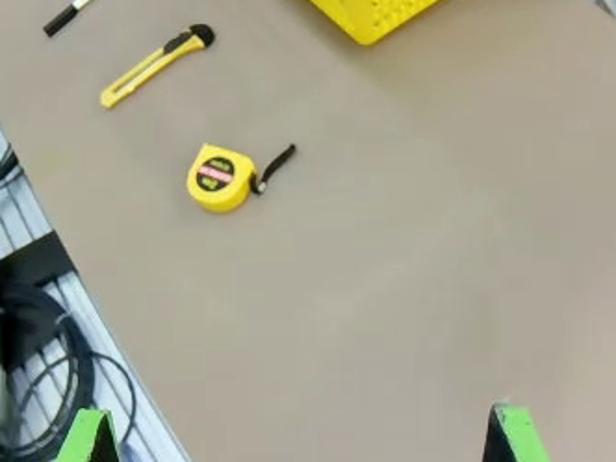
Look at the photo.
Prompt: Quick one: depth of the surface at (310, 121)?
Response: 65.3 cm

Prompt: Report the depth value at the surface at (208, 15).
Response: 73.8 cm

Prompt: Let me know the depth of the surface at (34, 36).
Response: 78.3 cm

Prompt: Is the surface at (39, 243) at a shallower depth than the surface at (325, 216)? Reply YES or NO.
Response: NO

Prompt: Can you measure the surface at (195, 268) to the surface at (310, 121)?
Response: 18.1 cm

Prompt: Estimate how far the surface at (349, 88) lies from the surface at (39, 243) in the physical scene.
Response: 44.2 cm

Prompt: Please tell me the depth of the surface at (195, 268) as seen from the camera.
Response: 61.0 cm

